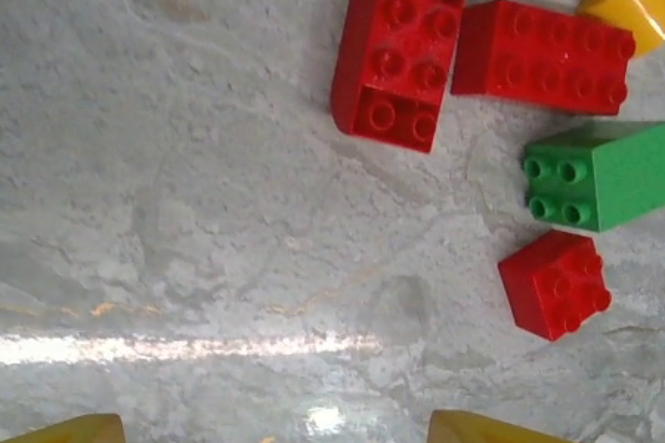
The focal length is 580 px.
how wide the small red lego seen at (554,287) is in cm? Round it. Tell me briefly.
Answer: Looks like 4 cm.
From where this photo was taken, how far away is the small red lego seen at (554,287) in cm? Round it. Tell me briefly.
Answer: Somewhere near 21 cm.
